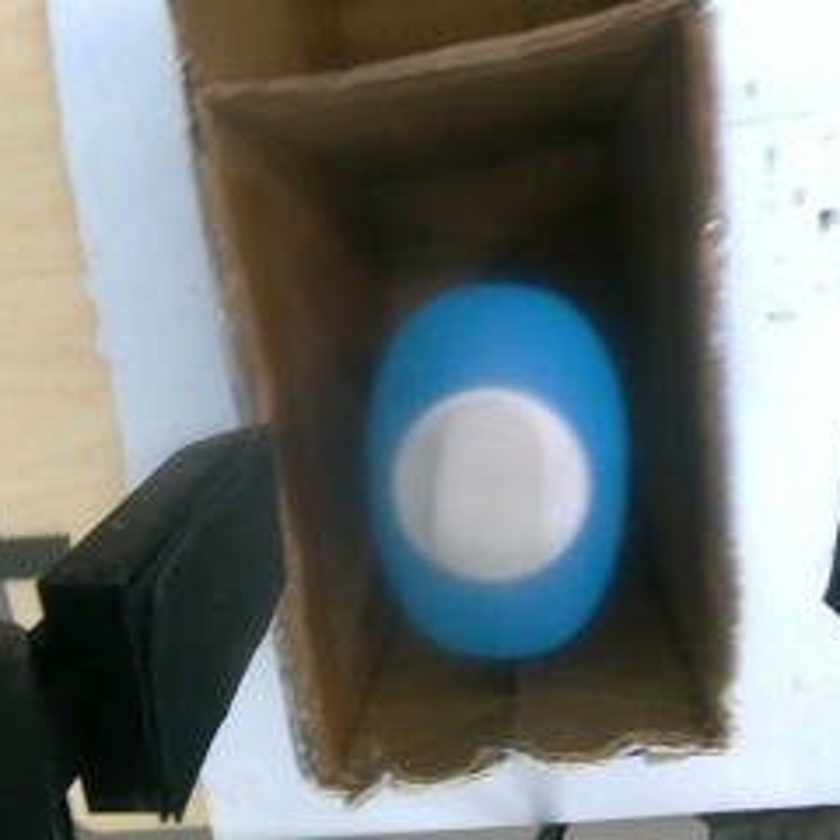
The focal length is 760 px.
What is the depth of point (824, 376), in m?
0.308
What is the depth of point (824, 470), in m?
0.314
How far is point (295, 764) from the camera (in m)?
0.358
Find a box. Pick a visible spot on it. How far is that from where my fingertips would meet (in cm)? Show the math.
Where the fingertips would meet: pixel (544, 470), depth ≈ 11.4 cm
Box: pixel (446, 96), depth ≈ 16.5 cm
Forward = object depth - fingertip depth = 16.5 - 11.4 = 5.1 cm
Right of the fingertips ≈ -1.7 cm
Down from the fingertips ≈ -7.8 cm
Total distance = √(forward² + right² + down²) = √(5.1² + (-1.7)² + (-7.8)²) = 9.5 cm
